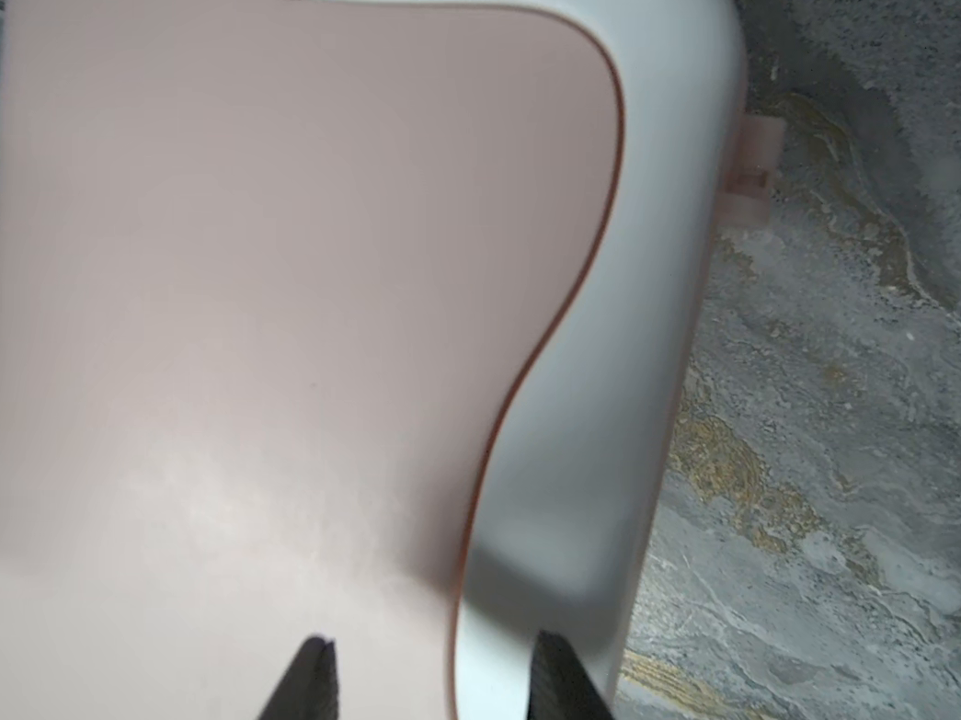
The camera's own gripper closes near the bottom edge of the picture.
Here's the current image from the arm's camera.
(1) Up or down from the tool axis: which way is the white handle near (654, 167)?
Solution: Up.
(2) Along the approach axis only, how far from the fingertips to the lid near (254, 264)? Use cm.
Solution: About 4.8 centimetres.
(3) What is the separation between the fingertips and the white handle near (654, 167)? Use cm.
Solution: About 8.2 centimetres.
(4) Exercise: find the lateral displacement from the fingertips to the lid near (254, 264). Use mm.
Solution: Left 37 millimetres.
